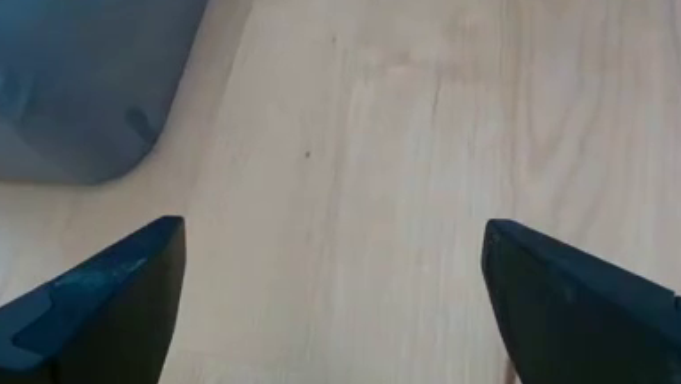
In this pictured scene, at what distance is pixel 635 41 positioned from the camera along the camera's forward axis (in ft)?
0.601

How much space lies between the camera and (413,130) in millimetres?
183

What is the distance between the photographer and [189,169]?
0.192 metres

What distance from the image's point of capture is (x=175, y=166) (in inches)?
7.62

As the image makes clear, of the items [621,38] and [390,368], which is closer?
[390,368]

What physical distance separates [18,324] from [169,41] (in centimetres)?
15.4

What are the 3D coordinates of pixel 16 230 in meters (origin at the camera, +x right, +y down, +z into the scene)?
(-0.115, 0.014, 0.193)

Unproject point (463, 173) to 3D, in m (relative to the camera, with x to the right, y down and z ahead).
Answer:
(0.035, -0.006, 0.174)

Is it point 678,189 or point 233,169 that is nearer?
point 678,189

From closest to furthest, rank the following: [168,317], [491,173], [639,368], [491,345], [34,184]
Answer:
1. [639,368]
2. [168,317]
3. [491,345]
4. [491,173]
5. [34,184]

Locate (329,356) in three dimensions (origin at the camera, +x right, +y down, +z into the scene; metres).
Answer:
(-0.004, 0.043, 0.156)

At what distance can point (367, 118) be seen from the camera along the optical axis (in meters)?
0.189

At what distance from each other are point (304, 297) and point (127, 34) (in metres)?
0.097

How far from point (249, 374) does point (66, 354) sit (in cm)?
9.9

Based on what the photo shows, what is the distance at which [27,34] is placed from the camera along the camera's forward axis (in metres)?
0.137

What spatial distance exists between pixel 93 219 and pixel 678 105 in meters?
0.182

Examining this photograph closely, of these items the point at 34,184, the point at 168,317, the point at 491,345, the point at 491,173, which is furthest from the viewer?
the point at 34,184

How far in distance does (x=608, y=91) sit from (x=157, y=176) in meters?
0.144

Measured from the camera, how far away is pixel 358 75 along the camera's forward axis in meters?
0.197

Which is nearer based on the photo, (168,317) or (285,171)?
(168,317)

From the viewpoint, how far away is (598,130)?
17.2 centimetres

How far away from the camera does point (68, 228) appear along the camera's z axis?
189mm

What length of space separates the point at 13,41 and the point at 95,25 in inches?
1.04
